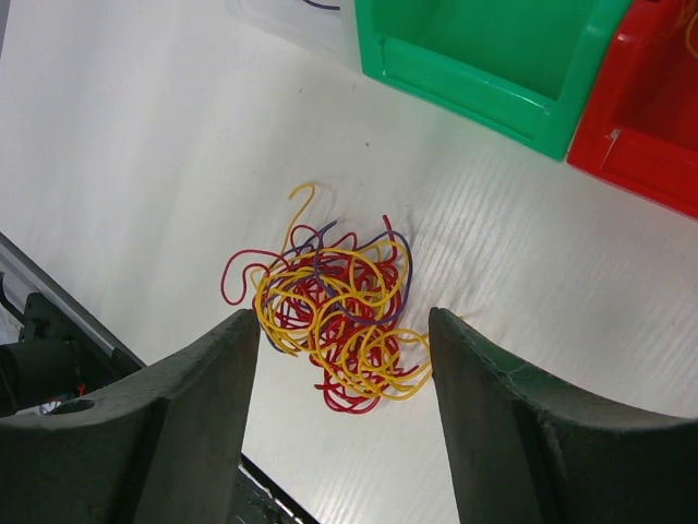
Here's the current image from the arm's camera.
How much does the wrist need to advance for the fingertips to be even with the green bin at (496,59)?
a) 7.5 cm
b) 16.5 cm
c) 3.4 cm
b
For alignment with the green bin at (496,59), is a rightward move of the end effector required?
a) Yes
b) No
a
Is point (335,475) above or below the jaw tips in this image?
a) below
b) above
a
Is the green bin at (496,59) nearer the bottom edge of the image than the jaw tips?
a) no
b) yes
a
